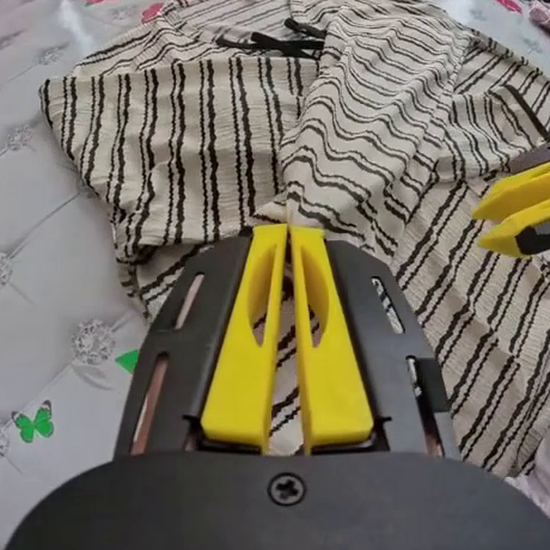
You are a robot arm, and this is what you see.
Input: how much further back is the surface at [98, 32] compared to the surface at [98, 273]
Round it.
Output: about 8cm
Input: distance camera the surface at [476, 262]
Round it.
Output: about 25cm
Input: The surface at [53, 41] is how far from the surface at [476, 262]? Round it.
Output: about 54cm
Input: In terms of depth, which comes first from the camera: the surface at [35, 166] or the surface at [53, 41]?
Output: the surface at [35, 166]
Input: What distance separates the surface at [31, 254] from the camera? Round it.
Output: about 23cm
